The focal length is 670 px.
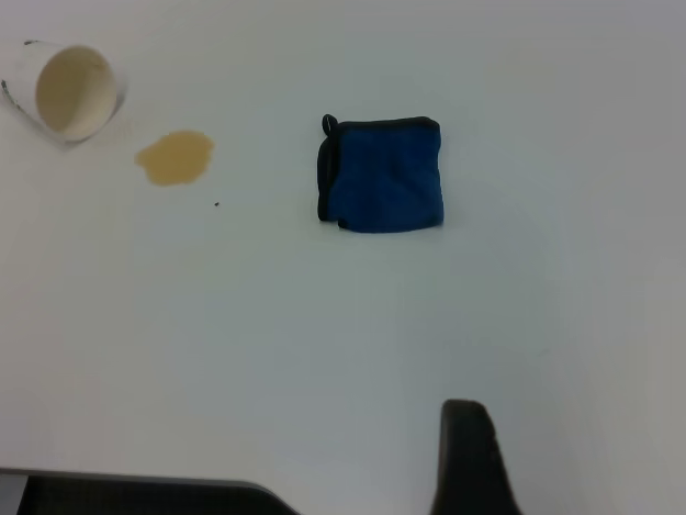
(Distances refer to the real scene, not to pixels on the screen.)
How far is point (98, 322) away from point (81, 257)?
0.227ft

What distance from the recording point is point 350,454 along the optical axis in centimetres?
48.1

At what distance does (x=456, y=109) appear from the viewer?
64.9cm

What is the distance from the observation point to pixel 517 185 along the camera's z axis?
596 millimetres

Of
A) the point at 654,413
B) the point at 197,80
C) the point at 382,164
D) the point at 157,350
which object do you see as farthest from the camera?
the point at 197,80

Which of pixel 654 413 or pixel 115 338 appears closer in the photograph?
pixel 654 413

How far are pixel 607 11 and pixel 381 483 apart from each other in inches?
21.24

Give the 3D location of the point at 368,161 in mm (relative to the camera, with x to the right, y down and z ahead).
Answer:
(23, -86, 599)

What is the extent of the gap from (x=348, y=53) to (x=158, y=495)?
0.465 metres

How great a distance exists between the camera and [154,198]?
24.27 inches

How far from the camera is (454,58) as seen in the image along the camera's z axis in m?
0.685

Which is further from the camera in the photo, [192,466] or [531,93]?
[531,93]

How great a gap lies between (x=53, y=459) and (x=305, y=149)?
33.9cm

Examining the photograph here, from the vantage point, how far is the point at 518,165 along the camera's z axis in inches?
23.90

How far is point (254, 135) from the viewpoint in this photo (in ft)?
2.130

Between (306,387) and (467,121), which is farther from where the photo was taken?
(467,121)

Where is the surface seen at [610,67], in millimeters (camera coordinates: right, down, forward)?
(262, -186, 663)

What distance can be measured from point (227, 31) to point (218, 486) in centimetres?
48.6

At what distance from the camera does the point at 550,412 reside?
1.595ft

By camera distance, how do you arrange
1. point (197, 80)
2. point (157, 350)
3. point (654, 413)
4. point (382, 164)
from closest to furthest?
point (654, 413), point (157, 350), point (382, 164), point (197, 80)

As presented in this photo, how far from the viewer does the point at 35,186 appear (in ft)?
2.082

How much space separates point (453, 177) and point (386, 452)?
257mm

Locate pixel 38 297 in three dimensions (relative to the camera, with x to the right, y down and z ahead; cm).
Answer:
(-25.7, 3.4, 56.8)
